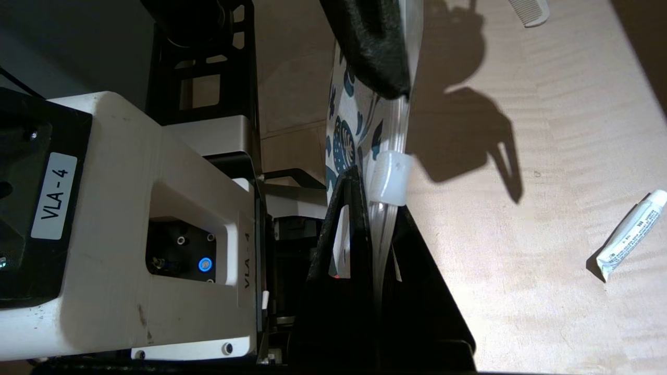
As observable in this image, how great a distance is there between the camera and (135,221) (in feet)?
0.64

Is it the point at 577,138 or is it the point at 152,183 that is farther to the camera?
the point at 577,138

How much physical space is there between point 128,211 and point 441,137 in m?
0.23

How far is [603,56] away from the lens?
27.2cm

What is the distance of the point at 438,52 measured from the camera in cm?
30.2

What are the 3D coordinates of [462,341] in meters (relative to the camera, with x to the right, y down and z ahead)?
(0.025, 0.031, 0.066)

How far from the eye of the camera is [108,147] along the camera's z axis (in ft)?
0.59

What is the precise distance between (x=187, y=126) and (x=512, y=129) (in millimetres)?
370

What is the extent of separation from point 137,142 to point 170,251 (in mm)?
238

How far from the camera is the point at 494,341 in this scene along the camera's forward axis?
22.3 cm

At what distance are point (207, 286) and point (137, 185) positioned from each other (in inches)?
4.35

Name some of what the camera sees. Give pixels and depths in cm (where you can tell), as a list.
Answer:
- comb [530,10]
- small white slider [390,178]: 7.2 cm
- small white tube [629,234]: 21.6 cm

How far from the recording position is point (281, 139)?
119.1 centimetres

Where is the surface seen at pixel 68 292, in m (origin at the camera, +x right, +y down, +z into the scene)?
(-0.116, 0.046, 0.145)

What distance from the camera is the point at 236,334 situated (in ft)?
1.04

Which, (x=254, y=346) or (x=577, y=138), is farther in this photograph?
(x=254, y=346)

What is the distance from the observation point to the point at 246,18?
0.50 metres

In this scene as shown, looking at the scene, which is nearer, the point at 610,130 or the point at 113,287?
the point at 113,287
